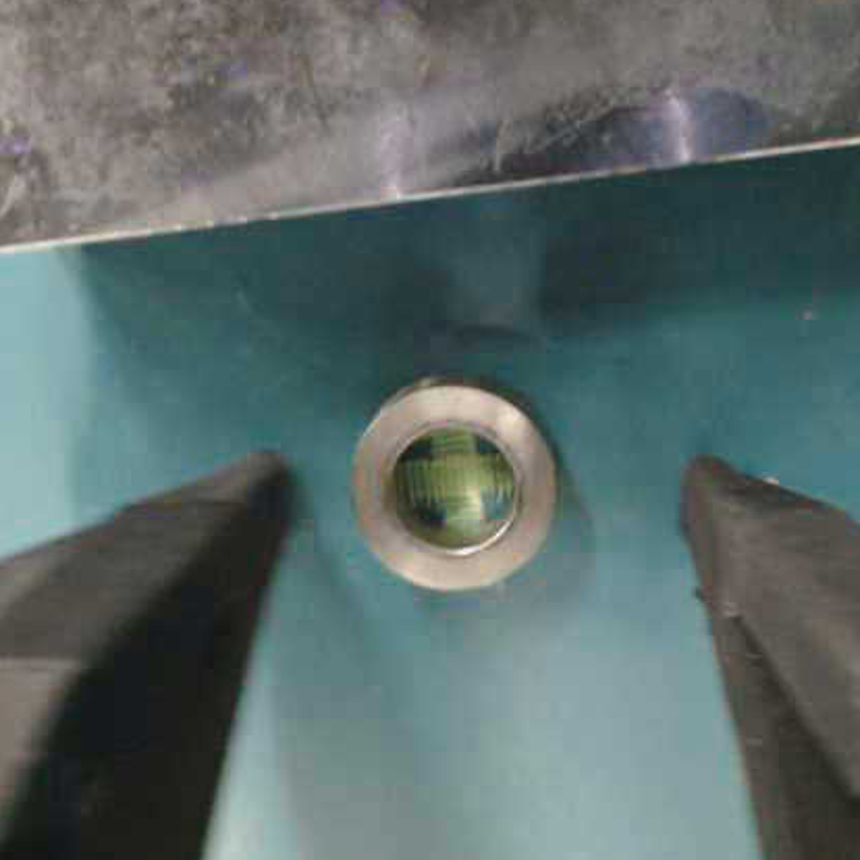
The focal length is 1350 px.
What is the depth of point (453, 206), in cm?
16.1
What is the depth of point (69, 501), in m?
0.17
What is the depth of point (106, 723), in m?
0.11
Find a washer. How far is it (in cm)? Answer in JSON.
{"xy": [453, 485], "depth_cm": 16.7}
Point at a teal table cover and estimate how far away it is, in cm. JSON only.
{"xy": [536, 794], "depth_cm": 17.7}
